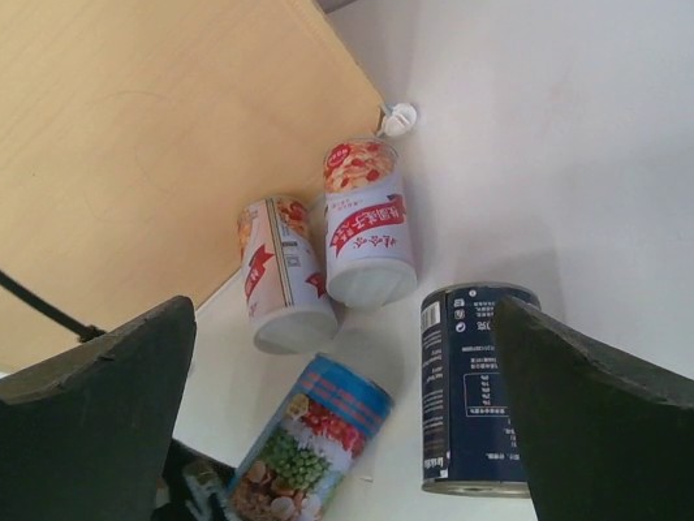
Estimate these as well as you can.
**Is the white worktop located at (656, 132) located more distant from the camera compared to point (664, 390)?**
yes

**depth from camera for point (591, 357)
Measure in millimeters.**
Depth: 95 mm.

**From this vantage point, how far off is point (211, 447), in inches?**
The camera is 16.9 in from point (211, 447).

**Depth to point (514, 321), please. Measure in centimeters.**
Point (514, 321) sits about 12.8 cm away.

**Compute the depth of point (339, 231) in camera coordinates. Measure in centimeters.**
37.0 cm from the camera.

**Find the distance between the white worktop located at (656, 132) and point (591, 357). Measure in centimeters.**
Approximately 31.8 cm.

